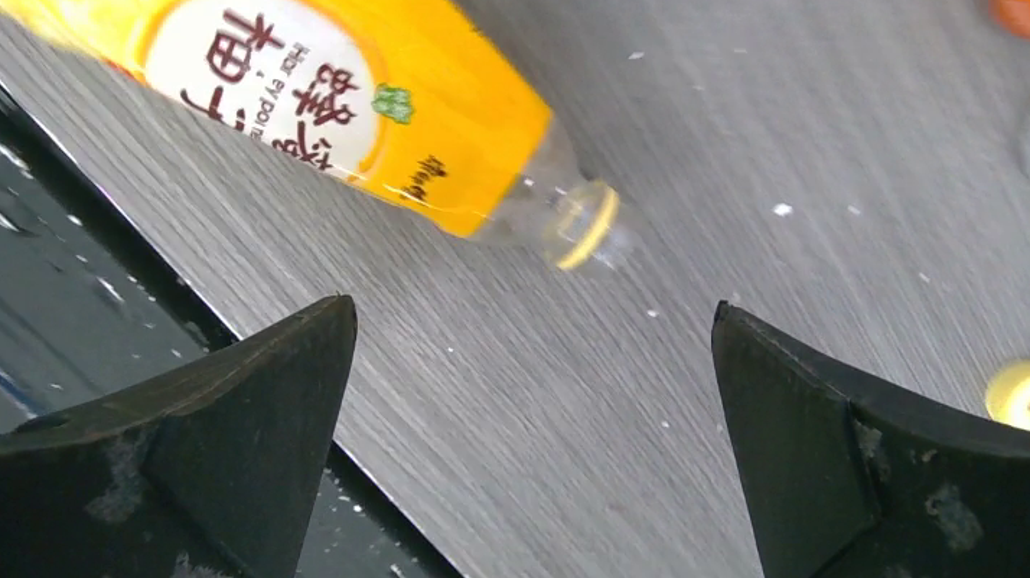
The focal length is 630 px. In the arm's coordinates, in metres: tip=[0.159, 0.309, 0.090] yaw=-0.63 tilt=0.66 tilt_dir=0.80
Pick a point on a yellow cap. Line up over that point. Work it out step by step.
Yellow cap: at (1029, 398)
Going straight down, the gripper lands at: (509, 244)
Error right in the picture ≈ 0.217 m
Error up in the picture ≈ -0.068 m
Picture right, in the arm's axes = (cos(yaw), sin(yaw)) = (cos(-0.63), sin(-0.63)) = (0.808, -0.589)
Picture up, in the arm's axes = (-sin(yaw), cos(yaw)) = (0.589, 0.808)
Move = error right · picture right + error up · picture up = 0.217 · (0.808, -0.589) + (-0.068) · (0.589, 0.808) = (0.135, -0.183) m
Target = tip + move = (0.159, 0.309) + (0.135, -0.183) = (0.294, 0.126) m
Length of the move = √(0.135² + (-0.183)²) = 0.227 m
Lined up already (within 0.02 m)? 0.227 ≥ 0.02, so no
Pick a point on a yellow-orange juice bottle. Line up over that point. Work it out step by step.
Yellow-orange juice bottle: at (251, 2)
Going straight down, the gripper lands at: (509, 244)
Error right in the picture ≈ -0.063 m
Error up in the picture ≈ 0.073 m
Picture right, in the arm's axes = (cos(yaw), sin(yaw)) = (cos(-0.63), sin(-0.63)) = (0.808, -0.589)
Picture up, in the arm's axes = (-sin(yaw), cos(yaw)) = (0.589, 0.808)
Move = error right · picture right + error up · picture up = -0.063 · (0.808, -0.589) + 0.073 · (0.589, 0.808) = (-0.008, 0.096) m
Target = tip + move = (0.159, 0.309) + (-0.008, 0.096) = (0.151, 0.405) m
Length of the move = √((-0.008)² + 0.096²) = 0.096 m
Lined up already (within 0.02 m)? 0.096 ≥ 0.02, so no
